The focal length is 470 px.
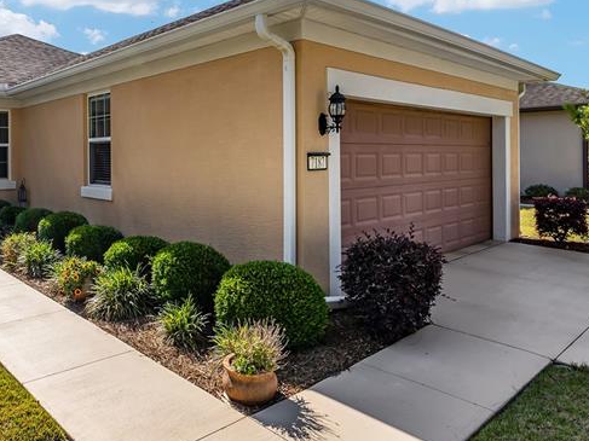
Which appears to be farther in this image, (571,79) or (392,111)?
(571,79)

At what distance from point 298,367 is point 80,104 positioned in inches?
253

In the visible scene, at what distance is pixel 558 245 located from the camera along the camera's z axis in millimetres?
9871

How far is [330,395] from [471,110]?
621cm

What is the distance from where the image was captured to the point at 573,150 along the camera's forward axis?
57.0 feet

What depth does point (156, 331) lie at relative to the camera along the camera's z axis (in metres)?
4.78

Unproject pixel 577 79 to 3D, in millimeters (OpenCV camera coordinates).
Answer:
(6392, -3494, 12424)

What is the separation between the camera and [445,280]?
7.13 m

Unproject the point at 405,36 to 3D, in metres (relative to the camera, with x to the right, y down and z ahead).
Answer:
(1.33, -2.38, 6.11)

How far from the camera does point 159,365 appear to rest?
4121 mm

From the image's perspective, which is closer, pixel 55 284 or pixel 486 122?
pixel 55 284

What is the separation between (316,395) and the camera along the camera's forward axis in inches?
152

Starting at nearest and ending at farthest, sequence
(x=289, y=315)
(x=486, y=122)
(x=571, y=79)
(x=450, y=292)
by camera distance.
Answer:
1. (x=289, y=315)
2. (x=450, y=292)
3. (x=486, y=122)
4. (x=571, y=79)

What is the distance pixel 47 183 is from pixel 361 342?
745cm

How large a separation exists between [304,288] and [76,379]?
6.88 feet

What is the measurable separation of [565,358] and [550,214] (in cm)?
579

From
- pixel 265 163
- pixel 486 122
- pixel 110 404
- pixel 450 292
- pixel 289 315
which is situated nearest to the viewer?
pixel 110 404

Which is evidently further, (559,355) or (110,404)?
(559,355)

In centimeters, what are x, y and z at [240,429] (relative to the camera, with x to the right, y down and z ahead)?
(-42, 136, 332)

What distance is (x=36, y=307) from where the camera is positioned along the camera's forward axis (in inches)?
203

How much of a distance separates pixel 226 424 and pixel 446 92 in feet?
20.5

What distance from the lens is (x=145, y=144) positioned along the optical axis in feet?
22.3

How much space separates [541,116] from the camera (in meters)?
17.8
